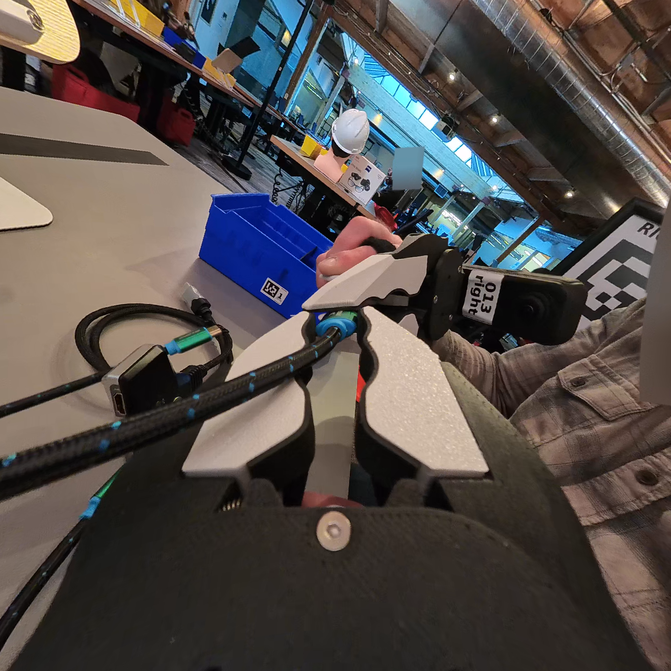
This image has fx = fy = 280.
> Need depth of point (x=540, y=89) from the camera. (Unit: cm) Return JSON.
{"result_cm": 324.0}
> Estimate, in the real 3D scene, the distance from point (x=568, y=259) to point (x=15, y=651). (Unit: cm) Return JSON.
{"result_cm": 90.6}
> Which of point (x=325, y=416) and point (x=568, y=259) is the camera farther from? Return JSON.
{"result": "point (x=568, y=259)"}
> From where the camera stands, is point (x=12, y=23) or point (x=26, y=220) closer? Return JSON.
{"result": "point (x=12, y=23)"}
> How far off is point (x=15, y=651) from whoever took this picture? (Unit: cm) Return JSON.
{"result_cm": 13.3}
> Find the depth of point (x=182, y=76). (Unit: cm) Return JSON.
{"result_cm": 227.4}
